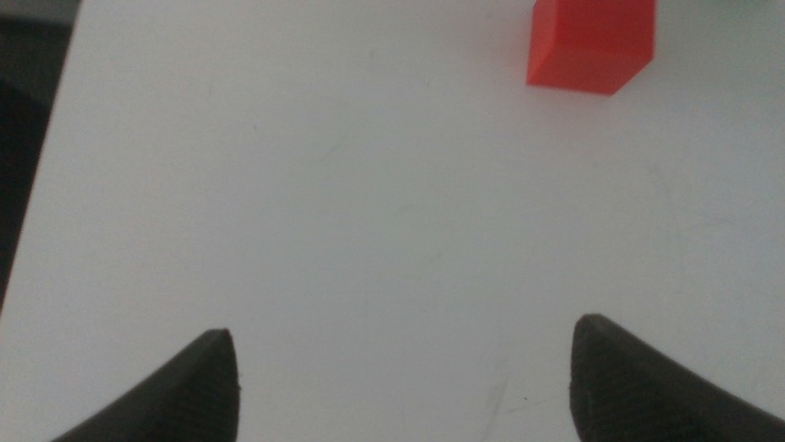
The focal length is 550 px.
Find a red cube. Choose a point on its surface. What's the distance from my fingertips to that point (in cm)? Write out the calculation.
Where the fingertips would meet: at (415, 357), depth: about 11.9 cm
Red cube: at (593, 44), depth: about 26.6 cm
Ahead = object depth - fingertip depth = 26.6 - 11.9 = 14.7 cm
Right of the fingertips: about 8.9 cm
Down from the fingertips: about -11.4 cm
Distance = sqrt(ahead^2 + right^2 + down^2) = sqrt(14.7^2 + 8.9^2 + (-11.4)^2) = 20.6 cm
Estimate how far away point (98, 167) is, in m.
0.30
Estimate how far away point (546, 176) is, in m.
0.31
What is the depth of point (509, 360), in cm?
29.8
